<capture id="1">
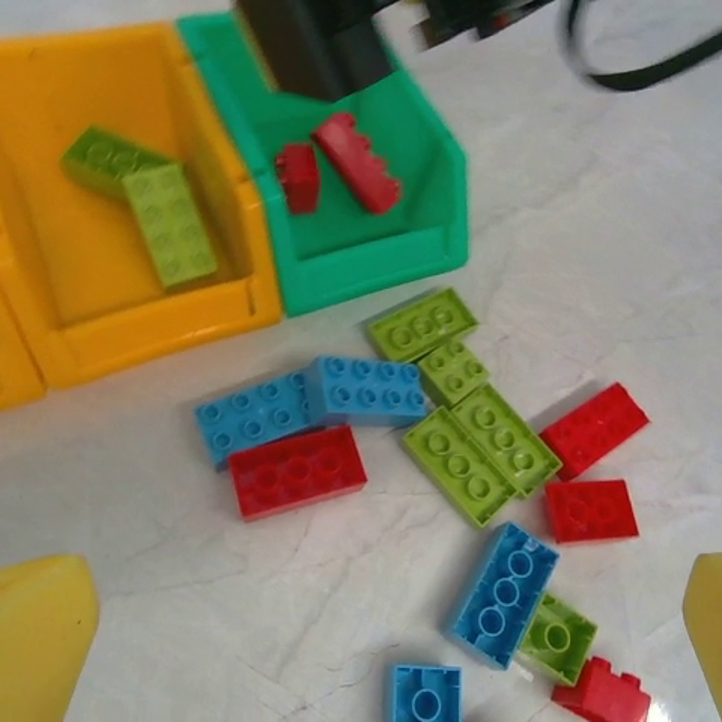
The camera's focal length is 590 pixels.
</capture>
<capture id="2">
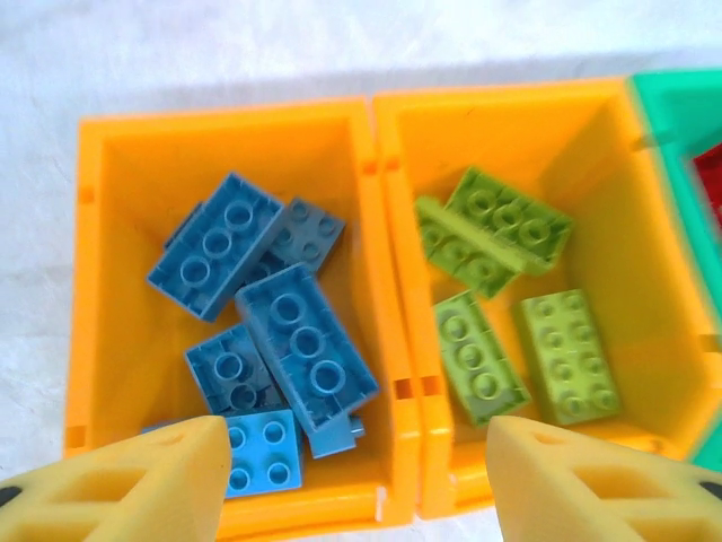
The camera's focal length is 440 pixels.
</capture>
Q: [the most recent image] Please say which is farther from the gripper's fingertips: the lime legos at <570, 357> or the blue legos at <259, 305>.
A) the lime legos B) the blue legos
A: A) the lime legos
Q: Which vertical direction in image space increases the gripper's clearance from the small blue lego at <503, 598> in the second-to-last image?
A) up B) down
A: A) up
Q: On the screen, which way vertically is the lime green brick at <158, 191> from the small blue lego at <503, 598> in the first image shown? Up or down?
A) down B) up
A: B) up
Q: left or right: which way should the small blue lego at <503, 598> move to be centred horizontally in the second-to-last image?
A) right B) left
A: B) left
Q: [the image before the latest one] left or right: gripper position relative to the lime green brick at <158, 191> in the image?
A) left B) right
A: B) right
